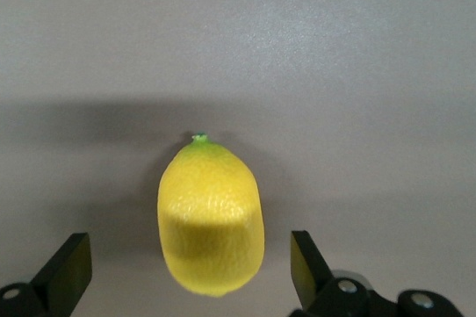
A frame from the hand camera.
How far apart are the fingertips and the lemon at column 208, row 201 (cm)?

1.8 centimetres.

